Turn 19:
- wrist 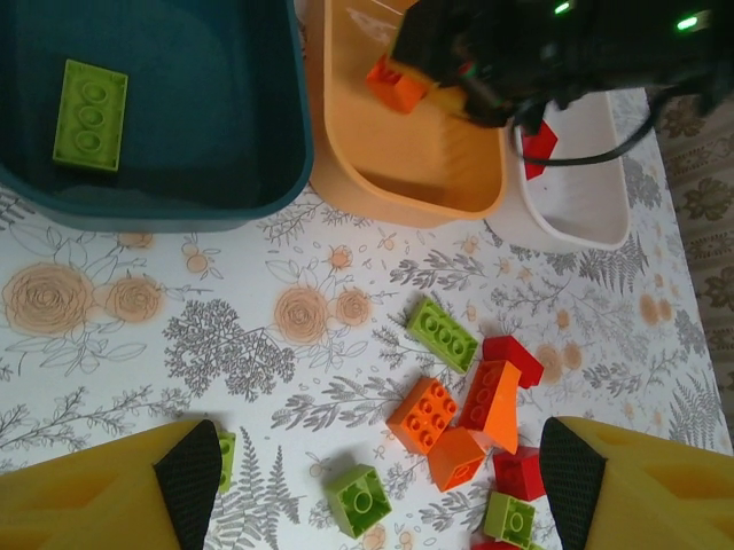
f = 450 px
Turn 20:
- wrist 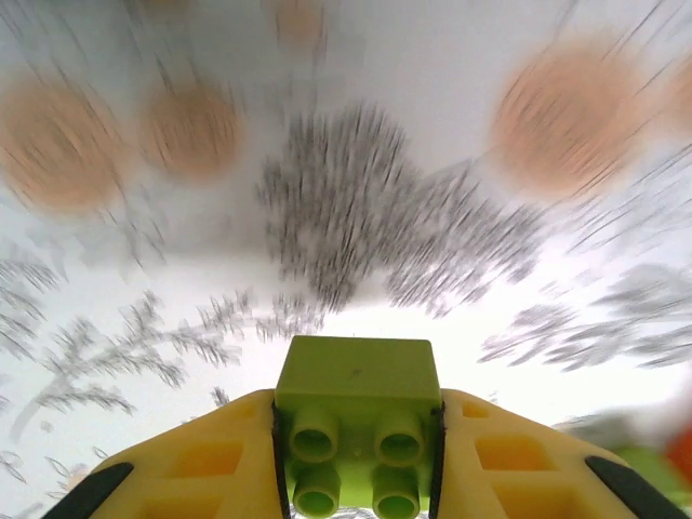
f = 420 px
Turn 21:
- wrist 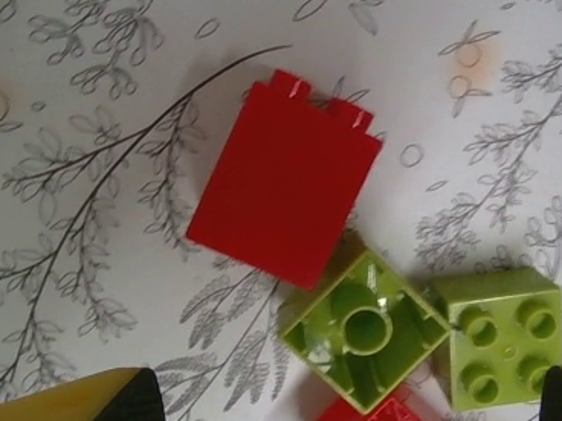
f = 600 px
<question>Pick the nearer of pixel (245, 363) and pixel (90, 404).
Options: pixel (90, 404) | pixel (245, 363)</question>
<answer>pixel (90, 404)</answer>
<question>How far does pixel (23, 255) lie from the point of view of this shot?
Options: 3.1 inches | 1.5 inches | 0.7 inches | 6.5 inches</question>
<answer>6.5 inches</answer>
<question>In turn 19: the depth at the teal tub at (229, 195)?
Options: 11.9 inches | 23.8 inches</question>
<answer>11.9 inches</answer>
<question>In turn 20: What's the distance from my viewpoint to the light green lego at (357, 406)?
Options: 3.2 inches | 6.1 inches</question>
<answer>3.2 inches</answer>
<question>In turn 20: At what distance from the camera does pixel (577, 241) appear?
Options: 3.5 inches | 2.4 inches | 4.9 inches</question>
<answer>4.9 inches</answer>
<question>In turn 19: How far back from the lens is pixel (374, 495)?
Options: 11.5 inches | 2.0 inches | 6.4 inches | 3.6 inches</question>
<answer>11.5 inches</answer>
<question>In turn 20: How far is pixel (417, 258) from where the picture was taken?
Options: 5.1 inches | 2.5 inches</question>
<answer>5.1 inches</answer>
